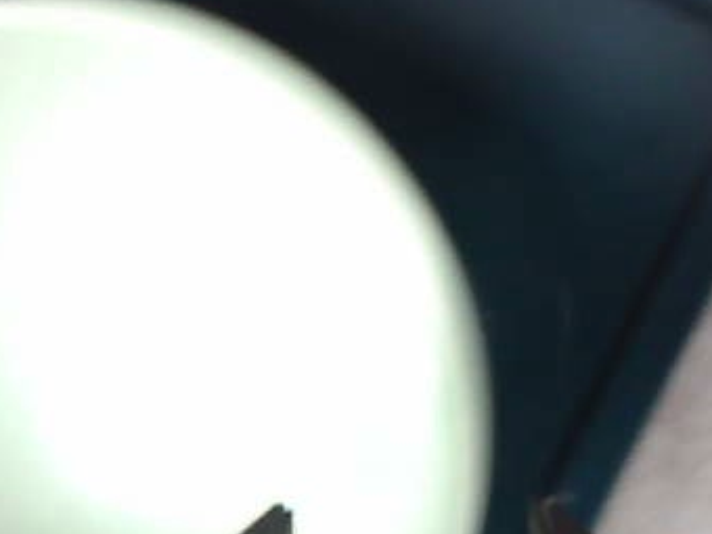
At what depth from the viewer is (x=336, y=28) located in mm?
194

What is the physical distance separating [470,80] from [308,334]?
0.06 metres

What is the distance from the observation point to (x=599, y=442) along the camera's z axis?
0.18m

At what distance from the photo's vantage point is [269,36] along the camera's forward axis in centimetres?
19.6

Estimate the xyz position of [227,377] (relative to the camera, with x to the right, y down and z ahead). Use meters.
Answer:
(-0.026, 0.022, 0.192)

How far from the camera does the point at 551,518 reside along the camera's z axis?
4.61 inches

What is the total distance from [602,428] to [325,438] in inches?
2.15

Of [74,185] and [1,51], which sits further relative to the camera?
[74,185]

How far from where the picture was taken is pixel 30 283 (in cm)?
19.0

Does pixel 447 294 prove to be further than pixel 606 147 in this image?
No

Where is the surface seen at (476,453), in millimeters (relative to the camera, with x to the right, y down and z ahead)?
(17, 26, 130)

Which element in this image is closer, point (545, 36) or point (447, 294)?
point (447, 294)

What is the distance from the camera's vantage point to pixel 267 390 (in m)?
0.19

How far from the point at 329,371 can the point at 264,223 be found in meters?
0.03

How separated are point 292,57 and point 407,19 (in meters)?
0.03

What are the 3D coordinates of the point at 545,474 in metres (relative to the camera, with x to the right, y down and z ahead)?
(0.037, 0.041, 0.184)

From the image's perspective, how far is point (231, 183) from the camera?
0.603ft

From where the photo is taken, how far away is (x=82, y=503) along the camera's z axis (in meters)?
0.19

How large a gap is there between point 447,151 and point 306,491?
0.07 m

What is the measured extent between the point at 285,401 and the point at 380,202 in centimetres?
6.5

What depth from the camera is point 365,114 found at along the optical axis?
0.19m
